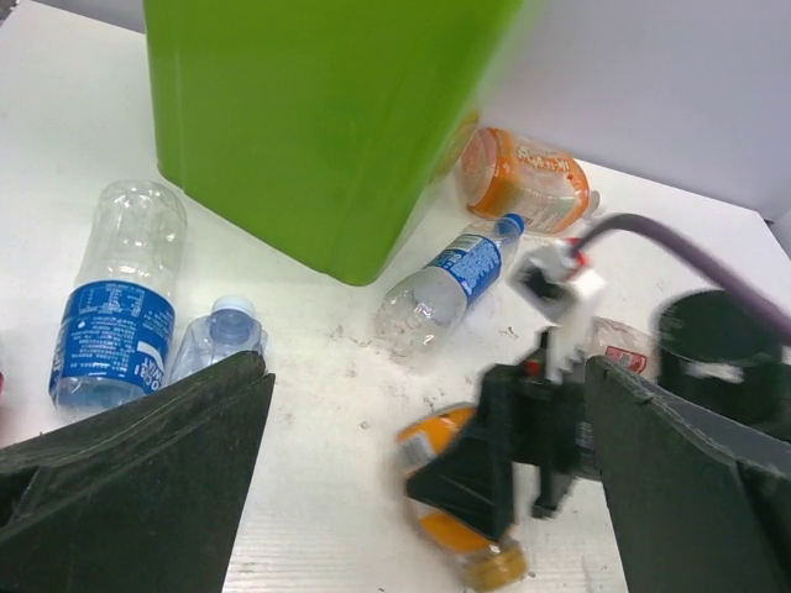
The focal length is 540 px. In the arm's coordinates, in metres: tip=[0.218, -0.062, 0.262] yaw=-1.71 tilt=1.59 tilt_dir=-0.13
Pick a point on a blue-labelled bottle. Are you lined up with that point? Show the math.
Blue-labelled bottle: pixel (119, 315)
Spot straight below the gripper: (279, 577)
Gap right in the picture ~ -0.133 m
Gap up in the picture ~ 0.123 m
Picture right, in the arm's axes = (cos(yaw), sin(yaw)) = (cos(-1.71), sin(-1.71)) = (-0.139, -0.990)
Picture up, in the arm's axes = (-sin(yaw), cos(yaw)) = (0.990, -0.139)
Move = gap right * picture right + gap up * picture up = -0.133 * (-0.139, -0.990) + 0.123 * (0.990, -0.139) = (0.140, 0.115) m
New position = tip + move = (0.218, -0.062) + (0.140, 0.115) = (0.358, 0.053) m
Length of the move = sqrt(0.140**2 + 0.115**2) = 0.181 m
Lined up (within 0.02 m)? 0.181 >= 0.02, so no
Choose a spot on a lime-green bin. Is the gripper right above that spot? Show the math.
Lime-green bin: pixel (319, 93)
Spot straight below the gripper: (279, 577)
Gap right in the picture ~ -0.052 m (measured parallel to the ground, though from here the point appears right of the landing spot)
Gap up in the picture ~ 0.259 m
Picture right, in the arm's axes = (cos(yaw), sin(yaw)) = (cos(-1.71), sin(-1.71)) = (-0.139, -0.990)
Picture up, in the arm's axes = (-sin(yaw), cos(yaw)) = (0.990, -0.139)
Move = gap right * picture right + gap up * picture up = -0.052 * (-0.139, -0.990) + 0.259 * (0.990, -0.139) = (0.264, 0.015) m
New position = tip + move = (0.218, -0.062) + (0.264, 0.015) = (0.482, -0.047) m
Length of the move = sqrt(0.264**2 + 0.015**2) = 0.264 m
Lined up (within 0.02 m)? 0.264 >= 0.02, so no
